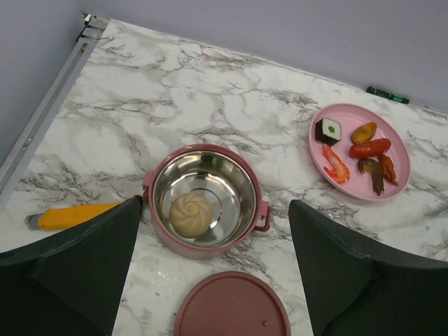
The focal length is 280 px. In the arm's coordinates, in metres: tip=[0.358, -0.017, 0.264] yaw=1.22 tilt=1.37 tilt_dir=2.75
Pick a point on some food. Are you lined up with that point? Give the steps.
Food: pixel (329, 129)
Spot straight below the gripper: (182, 272)
Gap right in the image ≈ 0.238 m
Gap up in the image ≈ 0.241 m
Image right, in the arm's axes = (cos(yaw), sin(yaw)) = (cos(1.22), sin(1.22)) = (0.344, 0.939)
Image up, in the arm's axes = (-sin(yaw), cos(yaw)) = (-0.939, 0.344)
Move = gap right × image right + gap up × image up = 0.238 × (0.344, 0.939) + 0.241 × (-0.939, 0.344) = (-0.144, 0.306) m
Goal = tip + move = (0.358, -0.017) + (-0.144, 0.306) = (0.214, 0.289) m
Distance to move = √((-0.144)² + 0.306²) = 0.338 m
Lined up (within 0.02 m)? 0.338 ≥ 0.02, so no
